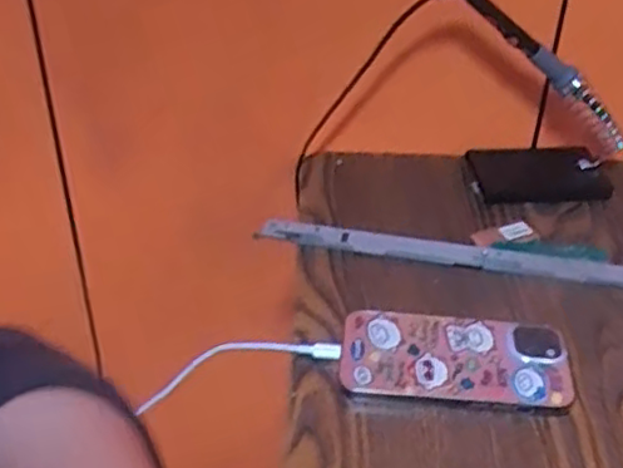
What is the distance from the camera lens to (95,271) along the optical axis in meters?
1.136

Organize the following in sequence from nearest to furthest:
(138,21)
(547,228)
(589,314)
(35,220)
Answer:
(589,314) < (547,228) < (138,21) < (35,220)

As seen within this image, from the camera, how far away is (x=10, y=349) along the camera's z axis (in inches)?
11.86

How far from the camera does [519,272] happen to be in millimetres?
565

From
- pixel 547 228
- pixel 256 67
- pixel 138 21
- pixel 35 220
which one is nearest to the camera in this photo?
pixel 547 228

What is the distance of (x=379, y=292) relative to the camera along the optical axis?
0.575 metres

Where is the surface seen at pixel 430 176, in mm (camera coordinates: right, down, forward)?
(103, -50, 666)

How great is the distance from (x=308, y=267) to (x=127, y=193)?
50.3 cm

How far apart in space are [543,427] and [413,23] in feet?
0.995

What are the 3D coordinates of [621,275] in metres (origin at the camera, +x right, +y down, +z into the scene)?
(0.227, 0.031, 0.555)

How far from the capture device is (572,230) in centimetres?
60.6

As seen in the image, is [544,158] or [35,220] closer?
[544,158]

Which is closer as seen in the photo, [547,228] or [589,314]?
[589,314]

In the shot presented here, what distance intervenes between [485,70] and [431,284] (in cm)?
20.4

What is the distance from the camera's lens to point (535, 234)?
605 millimetres

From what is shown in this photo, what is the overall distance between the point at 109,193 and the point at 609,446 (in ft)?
2.412

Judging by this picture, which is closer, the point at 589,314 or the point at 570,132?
the point at 589,314

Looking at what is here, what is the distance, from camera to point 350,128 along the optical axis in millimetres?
679

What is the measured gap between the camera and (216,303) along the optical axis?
1.206m

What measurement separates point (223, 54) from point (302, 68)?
0.084 meters

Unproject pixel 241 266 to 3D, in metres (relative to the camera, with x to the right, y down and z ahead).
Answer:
(-0.098, 0.046, 1.109)

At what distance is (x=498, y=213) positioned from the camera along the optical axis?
616 millimetres

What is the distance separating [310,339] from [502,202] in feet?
0.690
